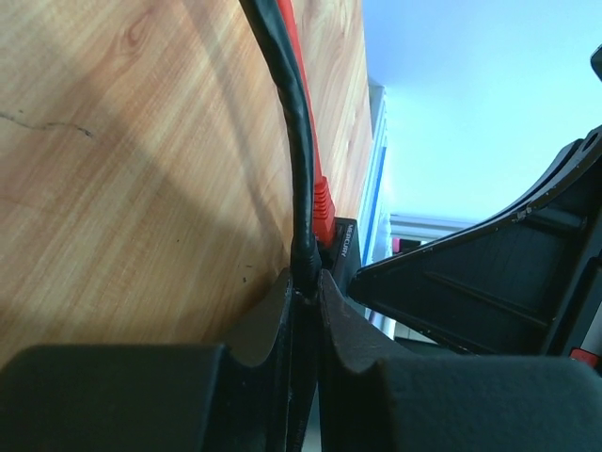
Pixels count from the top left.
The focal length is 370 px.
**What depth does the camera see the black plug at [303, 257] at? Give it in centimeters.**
approx. 13.5cm

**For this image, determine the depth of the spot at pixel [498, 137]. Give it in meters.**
approx. 0.446m

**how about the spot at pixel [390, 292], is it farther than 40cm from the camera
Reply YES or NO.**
NO

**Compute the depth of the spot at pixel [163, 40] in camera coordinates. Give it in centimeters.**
approx. 7.5cm

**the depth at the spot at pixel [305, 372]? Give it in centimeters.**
approx. 13.3cm

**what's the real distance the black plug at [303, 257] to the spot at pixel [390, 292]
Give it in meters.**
approx. 0.051m

